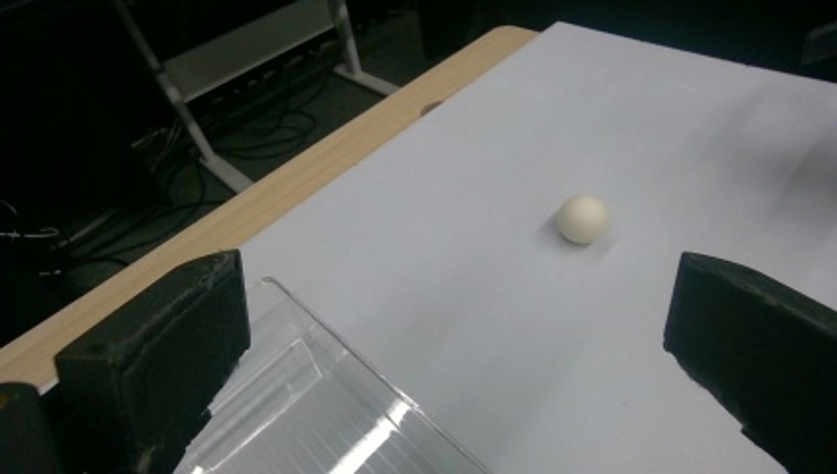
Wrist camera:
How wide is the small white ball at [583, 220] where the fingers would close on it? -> 4.1 cm
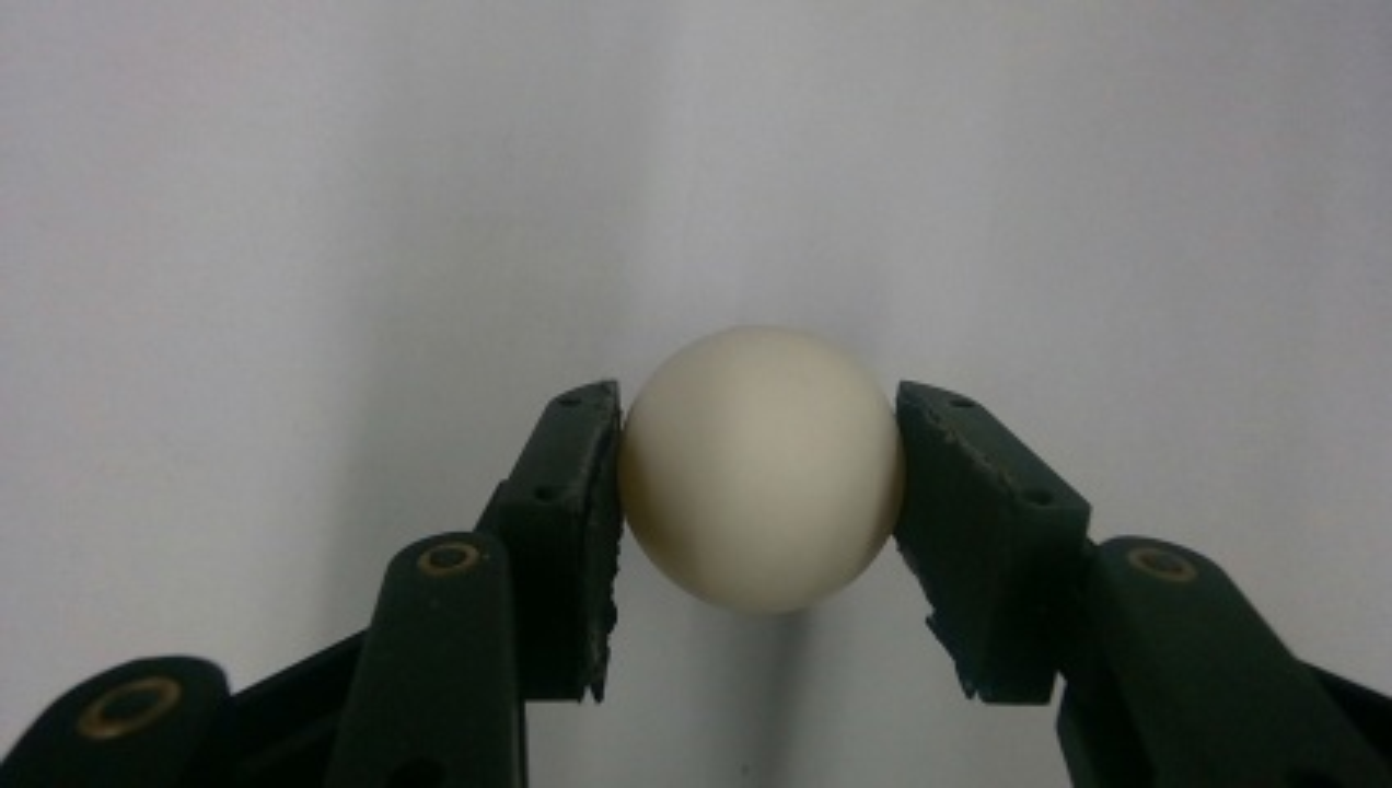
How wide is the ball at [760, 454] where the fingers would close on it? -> 3.3 cm
